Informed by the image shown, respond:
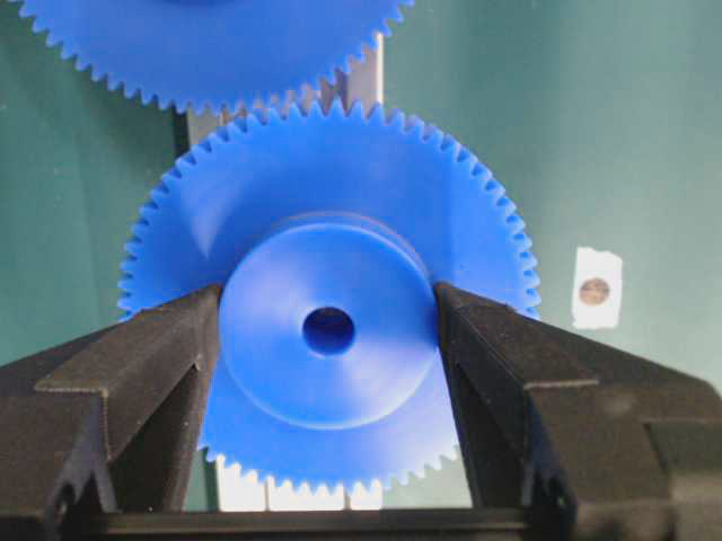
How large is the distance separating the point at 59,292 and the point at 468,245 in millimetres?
177

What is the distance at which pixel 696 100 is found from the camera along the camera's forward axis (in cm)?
25.0

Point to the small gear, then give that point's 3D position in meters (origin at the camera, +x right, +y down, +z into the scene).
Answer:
[327, 373], at (-0.005, 0.024, 0.160)

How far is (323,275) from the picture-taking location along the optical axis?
153 mm

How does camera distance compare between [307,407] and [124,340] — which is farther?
[307,407]

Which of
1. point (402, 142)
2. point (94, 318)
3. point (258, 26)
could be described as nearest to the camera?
point (402, 142)

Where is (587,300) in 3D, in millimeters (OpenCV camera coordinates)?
(91, 13, 273)

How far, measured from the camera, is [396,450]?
0.573 feet

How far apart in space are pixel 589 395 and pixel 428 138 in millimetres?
79

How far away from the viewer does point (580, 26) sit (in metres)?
0.242

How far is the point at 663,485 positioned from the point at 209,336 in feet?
0.335

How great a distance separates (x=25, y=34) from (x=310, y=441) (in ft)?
0.570

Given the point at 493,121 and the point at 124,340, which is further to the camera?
the point at 493,121

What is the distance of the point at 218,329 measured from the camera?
0.157 metres

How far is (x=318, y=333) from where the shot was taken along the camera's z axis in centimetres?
16.5

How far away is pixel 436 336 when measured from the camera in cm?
15.6

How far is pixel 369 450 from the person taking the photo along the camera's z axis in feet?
0.574

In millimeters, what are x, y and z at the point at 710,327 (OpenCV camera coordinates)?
(140, 24, 277)
